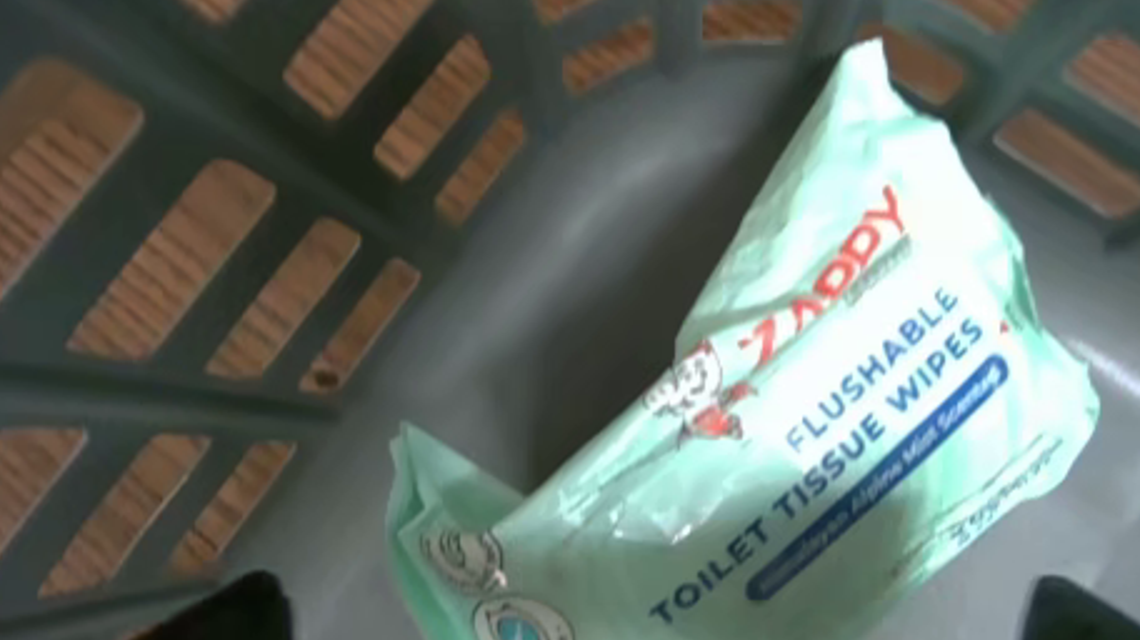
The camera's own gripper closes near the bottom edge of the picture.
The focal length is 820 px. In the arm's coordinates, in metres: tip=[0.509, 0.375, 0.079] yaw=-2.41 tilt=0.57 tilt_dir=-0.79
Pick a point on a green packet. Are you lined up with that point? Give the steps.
Green packet: pixel (638, 601)
Going straight down, the gripper lands at: (640, 596)
Gap right in the image: about 0.000 m
Gap up in the image: about 0.000 m
Image right, in the arm's axes = (cos(yaw), sin(yaw)) = (cos(-2.41), sin(-2.41)) = (-0.744, -0.668)
Image up, in the arm's axes = (-sin(yaw), cos(yaw)) = (0.668, -0.744)
Move = gap right * image right + gap up * image up = 0.000 * (-0.744, -0.668) + 0.000 * (0.668, -0.744) = (0.000, 0.000) m
Target = tip + move = (0.509, 0.375) + (0.000, 0.000) = (0.509, 0.375) m
Length of the move = sqrt(0.000^2 + 0.000^2) = 0.000 m
Lined up (within 0.02 m)? 0.000 < 0.02, so yes
